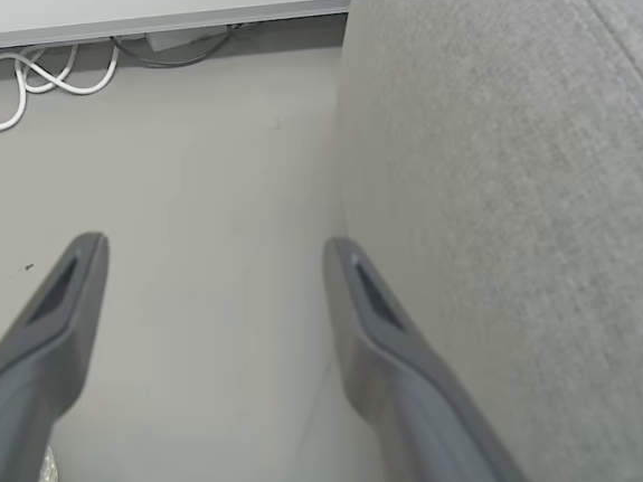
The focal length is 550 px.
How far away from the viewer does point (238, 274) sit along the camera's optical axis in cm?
50.0

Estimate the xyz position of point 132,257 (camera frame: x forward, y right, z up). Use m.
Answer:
(0.502, -0.180, -0.016)

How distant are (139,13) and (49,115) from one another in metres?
0.16

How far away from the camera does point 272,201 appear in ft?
1.82

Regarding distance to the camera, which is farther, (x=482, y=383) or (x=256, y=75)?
(x=256, y=75)

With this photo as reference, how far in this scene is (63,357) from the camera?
77 millimetres

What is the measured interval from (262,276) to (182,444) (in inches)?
6.37

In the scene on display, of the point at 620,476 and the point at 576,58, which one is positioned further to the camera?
the point at 576,58

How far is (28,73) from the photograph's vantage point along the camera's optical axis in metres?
0.66

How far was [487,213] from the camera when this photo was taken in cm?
17.9

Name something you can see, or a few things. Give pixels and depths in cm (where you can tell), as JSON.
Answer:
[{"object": "white cable coil", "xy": [32, 76]}, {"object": "sofa", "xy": [625, 105], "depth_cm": 15.0}]

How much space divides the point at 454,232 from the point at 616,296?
2.59 inches

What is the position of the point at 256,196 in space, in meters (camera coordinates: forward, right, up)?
(0.559, -0.067, 0.046)

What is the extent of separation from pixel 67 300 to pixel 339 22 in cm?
74.3

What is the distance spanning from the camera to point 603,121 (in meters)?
0.15

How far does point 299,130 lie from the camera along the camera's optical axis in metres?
0.62

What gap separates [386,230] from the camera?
0.27m

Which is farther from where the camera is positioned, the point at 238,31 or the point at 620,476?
the point at 238,31
